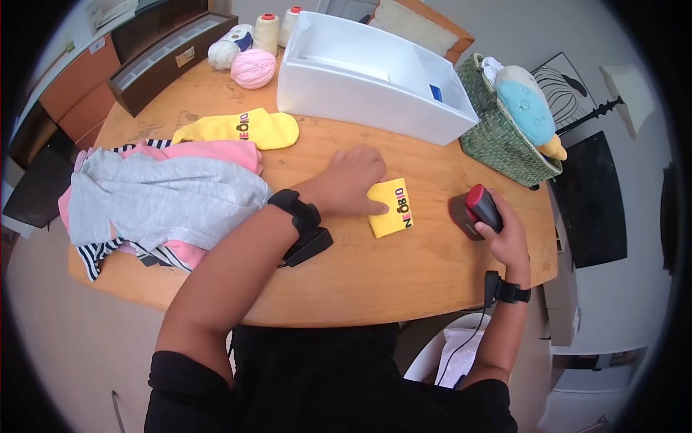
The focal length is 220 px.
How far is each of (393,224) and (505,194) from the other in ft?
1.453

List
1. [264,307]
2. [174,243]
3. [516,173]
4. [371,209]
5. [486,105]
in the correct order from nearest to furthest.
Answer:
[174,243]
[264,307]
[371,209]
[486,105]
[516,173]

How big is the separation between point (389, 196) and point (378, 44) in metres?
0.360

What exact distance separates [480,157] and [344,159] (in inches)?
14.79

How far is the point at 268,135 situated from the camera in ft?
1.070

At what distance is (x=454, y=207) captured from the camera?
423mm

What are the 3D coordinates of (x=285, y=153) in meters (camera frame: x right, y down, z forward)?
(-0.089, -0.103, 0.340)

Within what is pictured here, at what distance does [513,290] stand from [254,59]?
1.956 ft

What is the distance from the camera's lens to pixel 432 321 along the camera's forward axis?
32.71 inches

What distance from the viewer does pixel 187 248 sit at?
207 mm

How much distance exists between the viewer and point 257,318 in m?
0.274

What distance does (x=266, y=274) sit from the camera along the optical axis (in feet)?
0.799

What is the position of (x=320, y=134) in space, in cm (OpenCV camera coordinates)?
(-3.6, -14.6, 36.7)

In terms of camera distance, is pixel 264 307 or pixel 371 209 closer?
pixel 264 307

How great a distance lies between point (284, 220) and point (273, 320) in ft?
0.490

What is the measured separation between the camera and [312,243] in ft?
0.955

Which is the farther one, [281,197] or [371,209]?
[371,209]

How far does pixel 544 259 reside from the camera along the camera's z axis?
543 mm

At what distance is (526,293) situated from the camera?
27.2 cm

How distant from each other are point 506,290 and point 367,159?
34.1cm

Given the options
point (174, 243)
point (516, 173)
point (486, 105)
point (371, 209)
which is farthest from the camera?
point (516, 173)

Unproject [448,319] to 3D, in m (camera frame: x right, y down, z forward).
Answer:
(0.475, 0.448, 0.827)

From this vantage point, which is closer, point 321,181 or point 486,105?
point 321,181
